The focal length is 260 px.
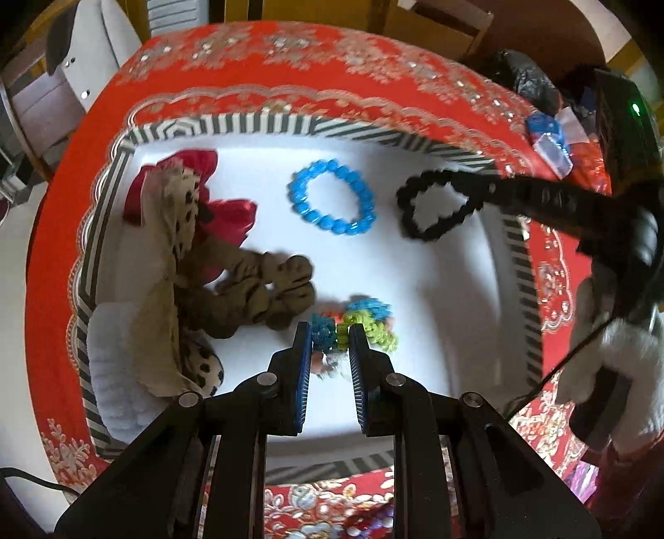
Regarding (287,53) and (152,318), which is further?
(287,53)

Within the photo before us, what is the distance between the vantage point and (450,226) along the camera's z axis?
177mm

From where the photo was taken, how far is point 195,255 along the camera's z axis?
12.7 cm

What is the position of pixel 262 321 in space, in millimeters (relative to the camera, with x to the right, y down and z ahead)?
(-37, 28, 137)

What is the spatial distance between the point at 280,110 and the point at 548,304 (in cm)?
36.4

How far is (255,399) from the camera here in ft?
0.218

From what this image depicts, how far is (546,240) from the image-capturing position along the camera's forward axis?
253 millimetres

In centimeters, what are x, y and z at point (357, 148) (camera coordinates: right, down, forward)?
(2.3, -9.9, 19.0)

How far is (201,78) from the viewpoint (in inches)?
7.79

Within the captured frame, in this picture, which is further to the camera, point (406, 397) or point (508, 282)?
point (508, 282)

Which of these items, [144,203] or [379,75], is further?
[379,75]

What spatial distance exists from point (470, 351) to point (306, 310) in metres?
0.136

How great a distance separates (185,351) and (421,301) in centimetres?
15.7

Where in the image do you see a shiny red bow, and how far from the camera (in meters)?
[232, 217], 0.151 meters

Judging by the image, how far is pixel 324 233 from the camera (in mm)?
173

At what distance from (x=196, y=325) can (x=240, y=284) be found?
0.108 feet

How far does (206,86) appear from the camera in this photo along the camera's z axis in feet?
0.640

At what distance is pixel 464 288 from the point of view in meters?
0.190
